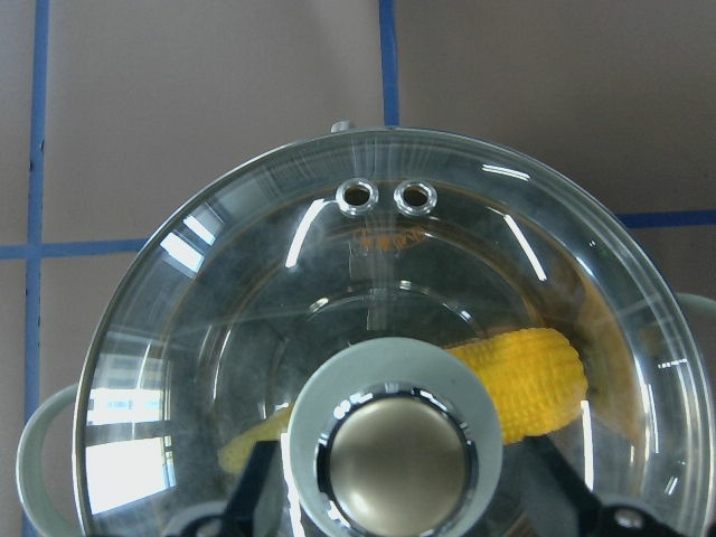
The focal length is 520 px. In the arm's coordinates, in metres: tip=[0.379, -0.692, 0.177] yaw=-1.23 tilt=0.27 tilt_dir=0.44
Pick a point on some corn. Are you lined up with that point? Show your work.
Corn: at (530, 371)
Where the gripper would land: (399, 459)
Offset right in the image ≈ 0.065 m
Offset up in the image ≈ 0.024 m
Image right, in the arm's axes = (cos(yaw), sin(yaw)) = (cos(-1.23), sin(-1.23)) = (0.334, -0.942)
Image up, in the arm's axes = (-sin(yaw), cos(yaw)) = (0.942, 0.334)
Move = offset right × image right + offset up × image up = 0.065 × (0.334, -0.942) + 0.024 × (0.942, 0.334) = (0.044, -0.053) m
Goal = tip + move = (0.379, -0.692) + (0.044, -0.053) = (0.423, -0.745) m
Distance to move = √(0.044² + (-0.053)²) = 0.069 m
Lined up (within 0.02 m)? 0.069 ≥ 0.02, so no
